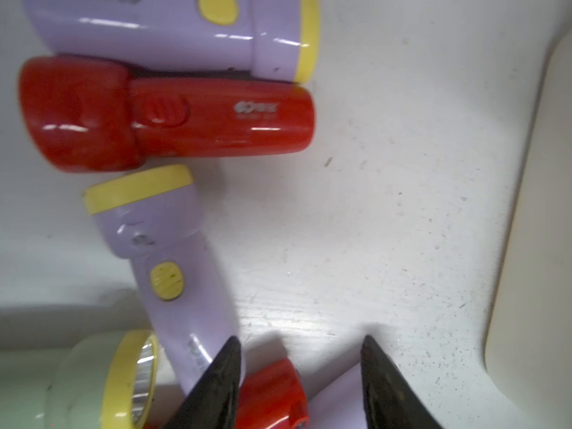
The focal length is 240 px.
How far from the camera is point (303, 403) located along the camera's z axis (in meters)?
0.151

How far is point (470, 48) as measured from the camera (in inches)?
7.52

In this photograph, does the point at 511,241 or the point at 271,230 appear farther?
the point at 511,241

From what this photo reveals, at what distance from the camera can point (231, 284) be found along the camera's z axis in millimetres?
163

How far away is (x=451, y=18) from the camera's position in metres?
0.183

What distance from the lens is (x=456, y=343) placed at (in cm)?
22.4

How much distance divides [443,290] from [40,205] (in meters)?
0.291

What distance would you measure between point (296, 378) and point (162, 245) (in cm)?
11.6

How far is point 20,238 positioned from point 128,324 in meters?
0.068

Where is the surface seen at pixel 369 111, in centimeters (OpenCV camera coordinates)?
(6.2, -7.1, 17.4)

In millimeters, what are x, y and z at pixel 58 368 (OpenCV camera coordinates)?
(-100, 64, 114)

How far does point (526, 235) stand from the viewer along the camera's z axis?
20.5 centimetres

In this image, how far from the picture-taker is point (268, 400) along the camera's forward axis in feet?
0.484

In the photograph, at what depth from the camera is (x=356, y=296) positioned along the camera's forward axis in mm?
189

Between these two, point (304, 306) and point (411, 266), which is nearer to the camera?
point (304, 306)

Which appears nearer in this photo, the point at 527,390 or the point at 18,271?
the point at 18,271

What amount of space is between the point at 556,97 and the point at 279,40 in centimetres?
25.6

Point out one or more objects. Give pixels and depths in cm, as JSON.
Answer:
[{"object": "red flashlight", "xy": [273, 393], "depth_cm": 15.0}]
